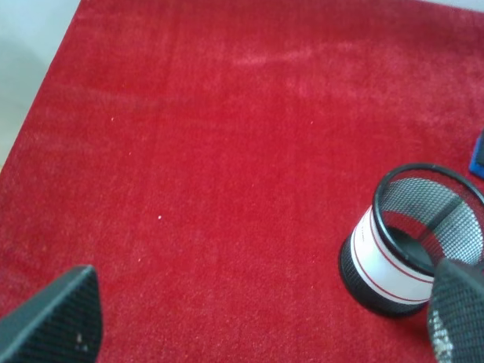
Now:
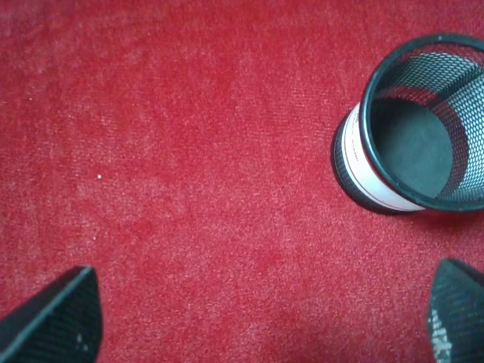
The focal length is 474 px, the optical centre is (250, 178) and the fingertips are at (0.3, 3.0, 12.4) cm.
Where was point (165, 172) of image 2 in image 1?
[209, 229]
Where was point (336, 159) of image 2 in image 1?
[343, 255]
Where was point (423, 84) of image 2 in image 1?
[417, 214]
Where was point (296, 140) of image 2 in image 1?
[314, 237]
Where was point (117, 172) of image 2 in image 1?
[173, 218]
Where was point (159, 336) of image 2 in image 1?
[163, 356]
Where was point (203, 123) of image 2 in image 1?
[247, 205]
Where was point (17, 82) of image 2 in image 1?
[124, 141]
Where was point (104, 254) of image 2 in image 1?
[142, 275]
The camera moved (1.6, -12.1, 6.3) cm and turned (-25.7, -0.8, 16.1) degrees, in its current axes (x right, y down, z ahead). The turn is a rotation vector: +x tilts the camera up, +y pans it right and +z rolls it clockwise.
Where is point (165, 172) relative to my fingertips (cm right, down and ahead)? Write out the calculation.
Match in image 1: (209, 229)
Lens distortion: small
Corrected for the turn = (209, 229) rotated by (25.7, 0.8, -16.1) degrees = (199, 22)
Disparity in y = 22 - 172 = -150 px
Pixels from centre = 22 - 178 = -156 px
Depth = (focal length · move down - pixels from centre · move ahead) / disparity = (474 · (-12.1) - (-156) · 6.3) / (-150) = (-5735.4 - (-982.8)) / (-150) = -4752.6 / (-150) = 31.7 cm
Right of the camera = (x - centre x) · depth / focal length = (165 - 250) · 31.7 / 474 = -5.7 cm
Down from the camera = (y - centre y) · depth / focal length = (172 - 178) · 31.7 / 474 = -0.4 cm
Offset = (right, down, depth) - fingertips = (-5.7, -0.4, 31.7) - (0.3, 3.0, 12.4) = (-6.0, -3.4, 19.3) cm
Would the fingertips close on that exact spot? no
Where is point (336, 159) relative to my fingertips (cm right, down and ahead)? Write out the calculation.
Match in image 1: (343, 255)
Lens distortion: small
Corrected for the turn = (343, 255) rotated by (25.7, 0.8, -16.1) degrees = (341, 9)
Disparity in y = 9 - 159 = -150 px
Pixels from centre = 9 - 178 = -169 px
Depth = (focal length · move down - pixels from centre · move ahead) / disparity = (474 · (-12.1) - (-169) · 6.3) / (-150) = (-5735.4 - (-1064.7)) / (-150) = -4670.7 / (-150) = 31.1 cm
Right of the camera = (x - centre x) · depth / focal length = (336 - 250) · 31.1 / 474 = 5.6 cm
Down from the camera = (y - centre y) · depth / focal length = (159 - 178) · 31.1 / 474 = -1.2 cm
Offset = (right, down, depth) - fingertips = (5.6, -1.2, 31.1) - (0.3, 3.0, 12.4) = (5.3, -4.2, 18.7) cm
Would the fingertips close on that exact spot? no
